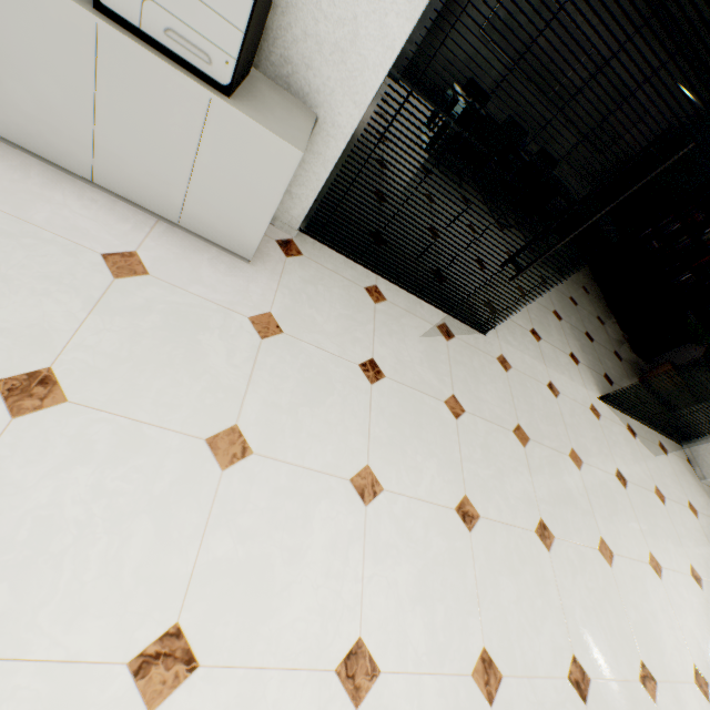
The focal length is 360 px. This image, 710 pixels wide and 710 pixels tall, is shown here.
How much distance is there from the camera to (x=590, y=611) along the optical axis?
235cm

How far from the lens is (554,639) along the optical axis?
6.79 ft

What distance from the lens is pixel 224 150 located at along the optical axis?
1.69 m

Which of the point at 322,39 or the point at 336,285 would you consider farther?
the point at 336,285

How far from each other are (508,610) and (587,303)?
559 cm

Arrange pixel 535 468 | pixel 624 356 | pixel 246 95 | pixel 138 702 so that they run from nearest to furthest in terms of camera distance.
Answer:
1. pixel 138 702
2. pixel 246 95
3. pixel 535 468
4. pixel 624 356

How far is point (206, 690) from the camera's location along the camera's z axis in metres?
1.18

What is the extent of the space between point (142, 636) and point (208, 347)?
1.15 metres

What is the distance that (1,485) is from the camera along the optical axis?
1.16 meters

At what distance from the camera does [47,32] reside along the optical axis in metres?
1.39

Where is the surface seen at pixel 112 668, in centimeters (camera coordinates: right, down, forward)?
(-74, 96, 109)

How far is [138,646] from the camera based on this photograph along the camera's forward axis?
1143 mm

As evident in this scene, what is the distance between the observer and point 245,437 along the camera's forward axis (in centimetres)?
167

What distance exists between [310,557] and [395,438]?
33.4 inches

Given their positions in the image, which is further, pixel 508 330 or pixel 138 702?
pixel 508 330

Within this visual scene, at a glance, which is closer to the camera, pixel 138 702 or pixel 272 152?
pixel 138 702

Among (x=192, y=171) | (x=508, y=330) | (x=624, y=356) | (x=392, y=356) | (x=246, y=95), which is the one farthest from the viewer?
(x=624, y=356)

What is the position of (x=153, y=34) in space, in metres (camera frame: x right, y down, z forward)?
(-0.79, -1.26, 1.40)

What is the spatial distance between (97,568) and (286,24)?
2.42 m

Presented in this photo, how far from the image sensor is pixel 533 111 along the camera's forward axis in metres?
6.98

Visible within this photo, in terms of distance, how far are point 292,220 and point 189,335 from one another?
3.95 ft

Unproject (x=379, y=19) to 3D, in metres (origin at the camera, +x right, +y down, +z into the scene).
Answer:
(0.12, -1.58, 1.67)

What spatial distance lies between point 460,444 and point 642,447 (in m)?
3.23
